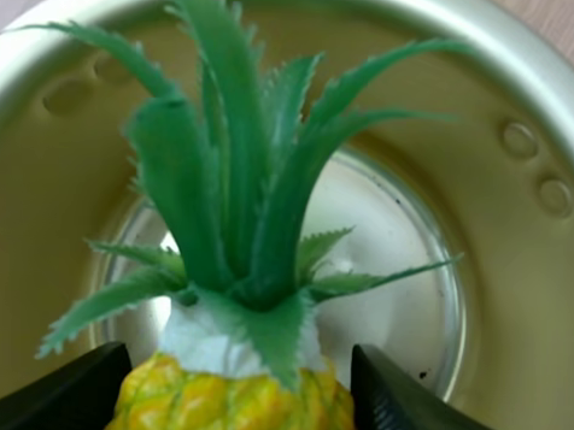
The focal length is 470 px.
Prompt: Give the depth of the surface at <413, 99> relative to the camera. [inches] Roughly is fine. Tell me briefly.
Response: It's roughly 5 in from the lens.

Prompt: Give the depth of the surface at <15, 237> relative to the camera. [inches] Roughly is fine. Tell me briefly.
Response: It's roughly 5 in from the lens.

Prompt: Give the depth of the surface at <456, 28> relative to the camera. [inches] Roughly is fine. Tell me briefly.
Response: It's roughly 4 in from the lens.

